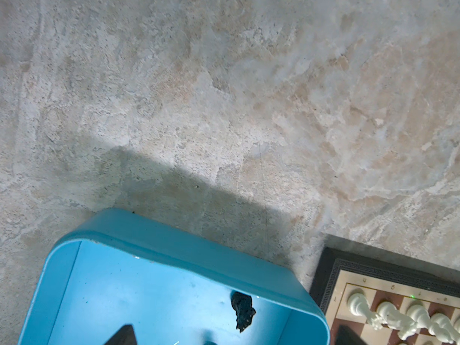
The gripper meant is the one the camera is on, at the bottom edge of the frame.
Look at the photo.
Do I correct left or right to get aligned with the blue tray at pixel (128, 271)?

left

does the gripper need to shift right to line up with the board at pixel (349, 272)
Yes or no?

yes

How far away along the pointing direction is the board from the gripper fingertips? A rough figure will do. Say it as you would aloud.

one hundred four millimetres

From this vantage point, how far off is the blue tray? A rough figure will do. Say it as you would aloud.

two hundred one millimetres

